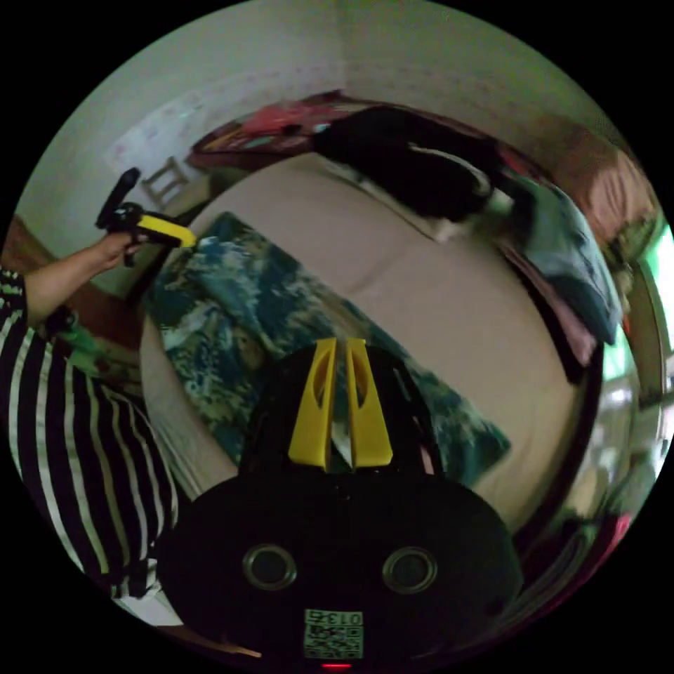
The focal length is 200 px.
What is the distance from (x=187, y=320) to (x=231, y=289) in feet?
0.386

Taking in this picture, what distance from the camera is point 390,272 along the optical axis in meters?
0.341

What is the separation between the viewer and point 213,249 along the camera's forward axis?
1.131ft

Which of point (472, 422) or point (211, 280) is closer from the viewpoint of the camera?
point (472, 422)

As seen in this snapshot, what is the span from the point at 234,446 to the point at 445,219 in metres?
0.576

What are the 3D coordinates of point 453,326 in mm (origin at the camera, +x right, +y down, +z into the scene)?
(196, -25, 303)

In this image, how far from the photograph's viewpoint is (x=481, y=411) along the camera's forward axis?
0.259m

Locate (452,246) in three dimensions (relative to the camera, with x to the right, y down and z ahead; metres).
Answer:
(0.243, -0.202, 0.350)

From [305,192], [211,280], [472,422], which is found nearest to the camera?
[472,422]

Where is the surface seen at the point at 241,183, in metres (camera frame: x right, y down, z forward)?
(-0.330, -0.534, 0.488)

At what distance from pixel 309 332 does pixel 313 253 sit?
0.168 m

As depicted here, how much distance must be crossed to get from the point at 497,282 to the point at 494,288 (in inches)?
0.81

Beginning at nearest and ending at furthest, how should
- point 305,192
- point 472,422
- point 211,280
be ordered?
point 472,422
point 211,280
point 305,192

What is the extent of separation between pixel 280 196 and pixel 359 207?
8.80 inches

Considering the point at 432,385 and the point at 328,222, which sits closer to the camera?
the point at 432,385

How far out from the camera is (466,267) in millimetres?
334

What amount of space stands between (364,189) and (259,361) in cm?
48.0

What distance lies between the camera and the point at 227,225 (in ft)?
1.297

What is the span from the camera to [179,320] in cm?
32.8

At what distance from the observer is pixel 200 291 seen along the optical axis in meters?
0.342

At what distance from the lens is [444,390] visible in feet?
0.890

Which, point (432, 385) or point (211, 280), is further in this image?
point (211, 280)

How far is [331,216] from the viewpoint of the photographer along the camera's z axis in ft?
1.285
